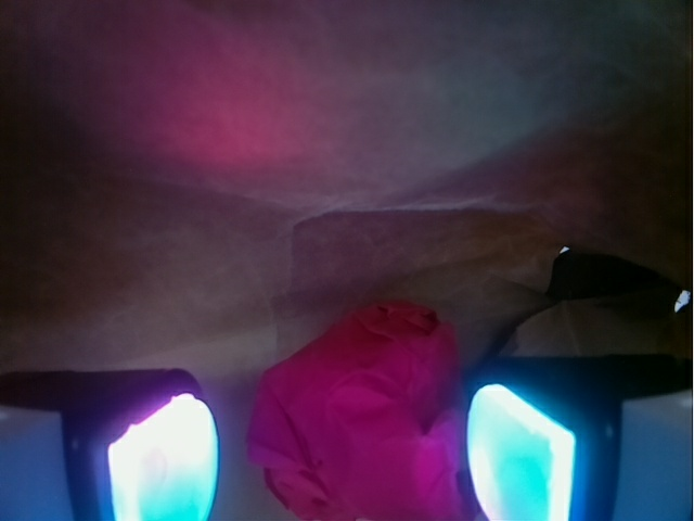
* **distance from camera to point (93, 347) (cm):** 9.9
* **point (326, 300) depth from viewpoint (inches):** 4.3
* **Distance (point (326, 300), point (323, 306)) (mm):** 2
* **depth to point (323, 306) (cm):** 10.9
